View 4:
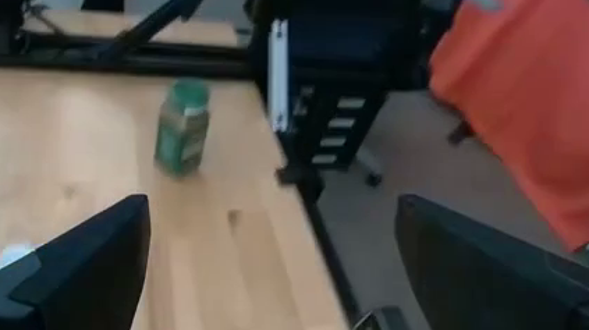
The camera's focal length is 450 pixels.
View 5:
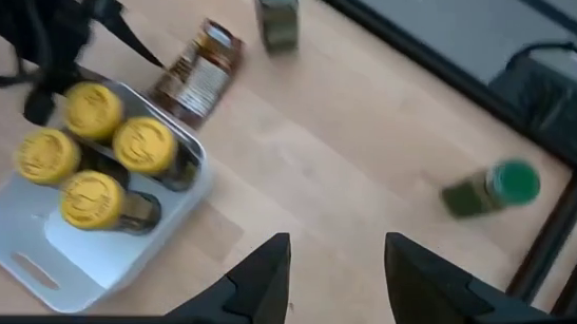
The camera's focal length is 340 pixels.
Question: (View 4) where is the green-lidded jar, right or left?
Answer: left

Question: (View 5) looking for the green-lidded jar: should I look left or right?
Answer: right

